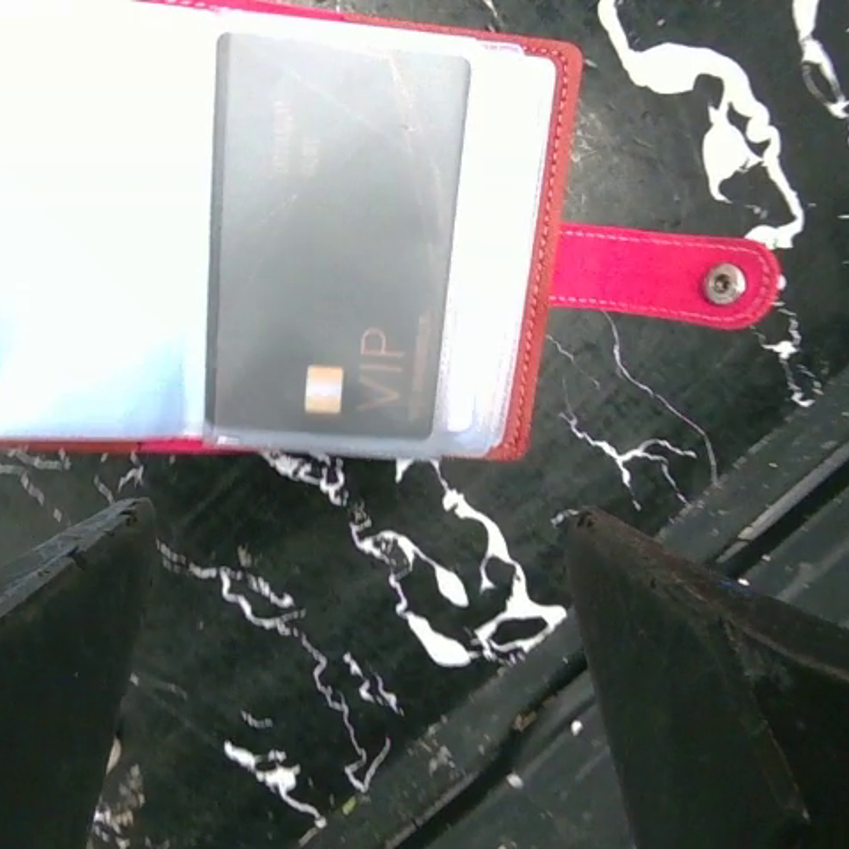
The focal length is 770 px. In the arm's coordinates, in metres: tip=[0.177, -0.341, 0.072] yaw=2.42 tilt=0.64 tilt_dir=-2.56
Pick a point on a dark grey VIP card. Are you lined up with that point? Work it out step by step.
Dark grey VIP card: pixel (338, 119)
Spot straight below the gripper: (329, 465)
Offset right in the picture ≈ 0.002 m
Offset up in the picture ≈ 0.078 m
Picture right, in the arm's axes = (cos(yaw), sin(yaw)) = (cos(2.42), sin(2.42)) = (-0.751, 0.661)
Picture up, in the arm's axes = (-sin(yaw), cos(yaw)) = (-0.661, -0.751)
Move = offset right × picture right + offset up × picture up = 0.002 × (-0.751, 0.661) + 0.078 × (-0.661, -0.751) = (-0.053, -0.057) m
Target = tip + move = (0.177, -0.341) + (-0.053, -0.057) = (0.124, -0.398) m
Distance to move = √((-0.053)² + (-0.057)²) = 0.078 m
Lined up (within 0.02 m)? 0.078 ≥ 0.02, so no
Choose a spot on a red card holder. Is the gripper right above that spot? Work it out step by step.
Red card holder: pixel (683, 278)
Spot straight below the gripper: (329, 465)
Offset right in the picture ≈ 0.088 m
Offset up in the picture ≈ 0.044 m
Picture right, in the arm's axes = (cos(yaw), sin(yaw)) = (cos(2.42), sin(2.42)) = (-0.751, 0.661)
Picture up, in the arm's axes = (-sin(yaw), cos(yaw)) = (-0.661, -0.751)
Move = offset right × picture right + offset up × picture up = 0.088 × (-0.751, 0.661) + 0.044 × (-0.661, -0.751) = (-0.095, 0.025) m
Target = tip + move = (0.177, -0.341) + (-0.095, 0.025) = (0.082, -0.316) m
Distance to move = √((-0.095)² + 0.025²) = 0.098 m
Lined up (within 0.02 m)? 0.098 ≥ 0.02, so no
